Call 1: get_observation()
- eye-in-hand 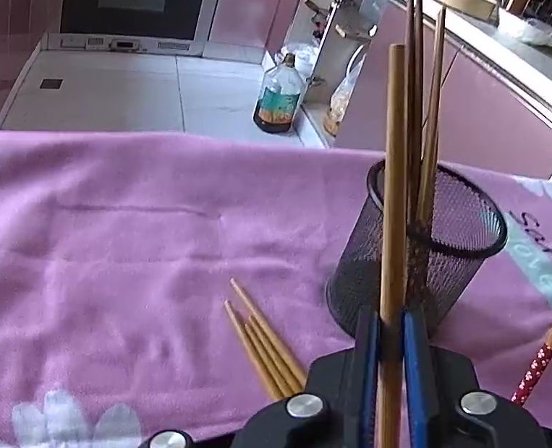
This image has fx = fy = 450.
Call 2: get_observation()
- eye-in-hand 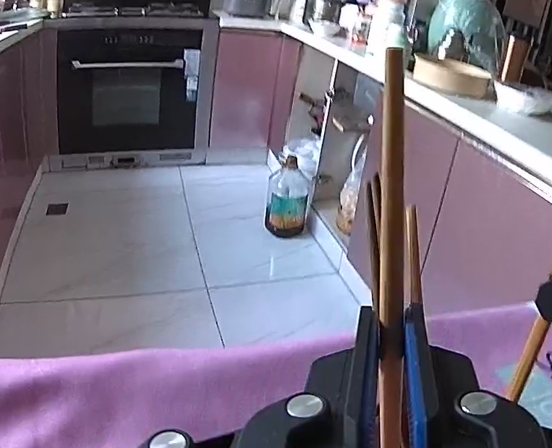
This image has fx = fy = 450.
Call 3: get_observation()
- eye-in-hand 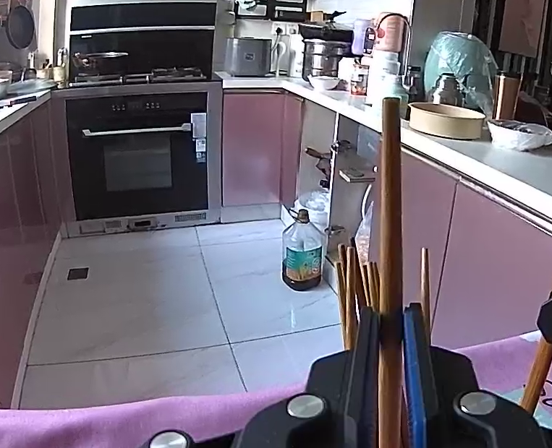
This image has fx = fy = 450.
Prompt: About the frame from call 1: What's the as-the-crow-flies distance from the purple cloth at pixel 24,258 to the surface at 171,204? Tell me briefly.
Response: Estimated: 11.6 cm.

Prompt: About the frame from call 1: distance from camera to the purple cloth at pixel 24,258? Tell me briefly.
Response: About 25.0 cm from the camera.

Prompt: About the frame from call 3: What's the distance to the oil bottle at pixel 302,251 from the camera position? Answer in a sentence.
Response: Its depth is about 181.3 cm.

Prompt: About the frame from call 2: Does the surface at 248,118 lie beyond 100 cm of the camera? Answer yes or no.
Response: Yes.

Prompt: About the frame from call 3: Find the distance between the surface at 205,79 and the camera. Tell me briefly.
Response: Estimated at 217.7 cm.

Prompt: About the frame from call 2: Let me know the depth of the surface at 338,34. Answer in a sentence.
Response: The surface at 338,34 sits about 178.8 cm away.

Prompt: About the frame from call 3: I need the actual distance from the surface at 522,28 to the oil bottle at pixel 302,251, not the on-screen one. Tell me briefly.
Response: roughly 287.0 cm

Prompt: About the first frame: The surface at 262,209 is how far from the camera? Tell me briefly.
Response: Estimated at 34.2 cm.

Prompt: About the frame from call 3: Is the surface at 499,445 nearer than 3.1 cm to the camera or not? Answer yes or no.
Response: No.

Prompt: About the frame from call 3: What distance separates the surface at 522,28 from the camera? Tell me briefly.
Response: About 305.3 cm from the camera.

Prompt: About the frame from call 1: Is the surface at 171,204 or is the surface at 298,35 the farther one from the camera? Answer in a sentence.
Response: The surface at 298,35 is the farther one.

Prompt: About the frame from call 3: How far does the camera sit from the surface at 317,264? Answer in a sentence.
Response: It's about 184.5 cm away.

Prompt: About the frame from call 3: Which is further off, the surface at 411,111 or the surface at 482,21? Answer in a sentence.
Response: The surface at 482,21 lies farther out.

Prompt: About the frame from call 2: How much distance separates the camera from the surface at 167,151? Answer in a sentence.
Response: It's about 226.7 cm away.

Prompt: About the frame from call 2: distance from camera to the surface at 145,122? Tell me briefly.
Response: 215.4 cm.

